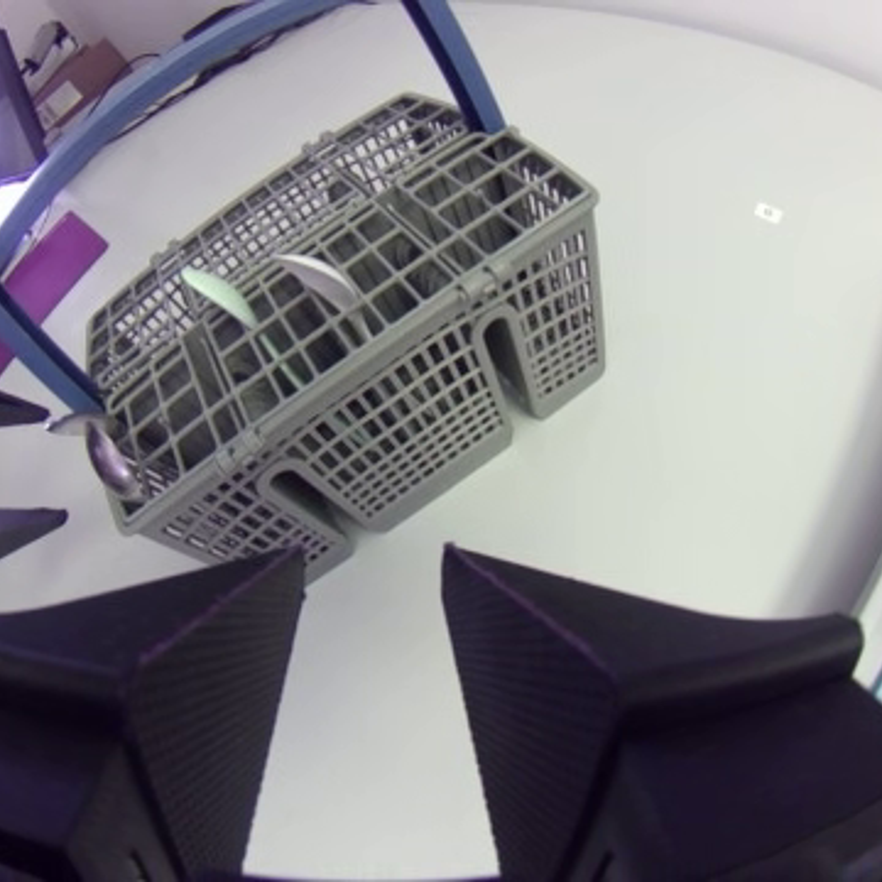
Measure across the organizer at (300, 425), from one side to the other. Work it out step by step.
True size: about 17.8 cm
Opposite edges: (241, 200), (449, 487)
Size in the image = sqrt((449 - 241)^2 + (487 - 200)^2) = 354 px
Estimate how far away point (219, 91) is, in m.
0.730
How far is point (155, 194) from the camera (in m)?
0.609
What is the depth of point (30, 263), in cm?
68.7
